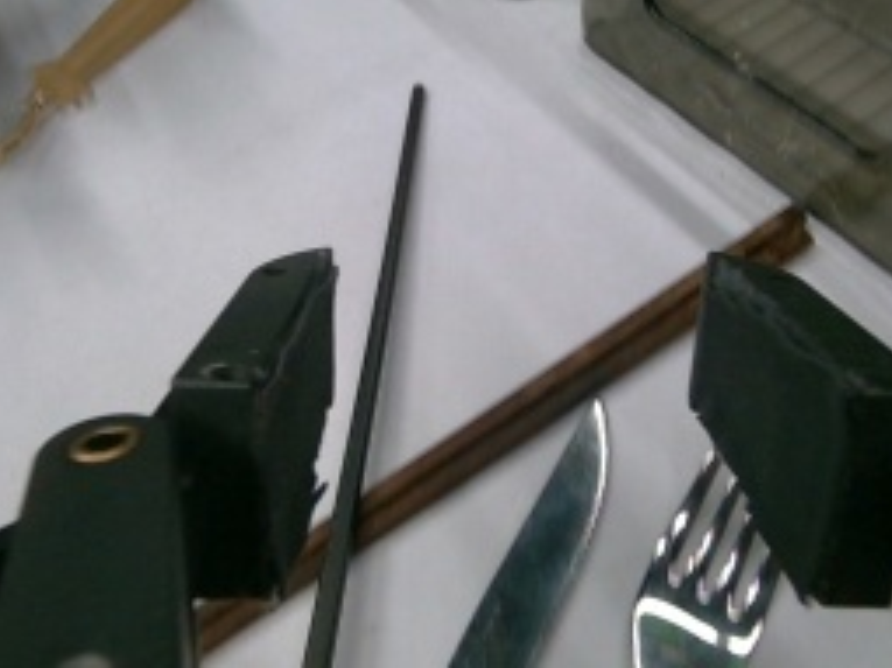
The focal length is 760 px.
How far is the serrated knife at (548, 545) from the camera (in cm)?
16.9
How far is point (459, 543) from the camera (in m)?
0.176
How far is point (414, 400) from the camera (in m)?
0.199
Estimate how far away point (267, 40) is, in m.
0.297
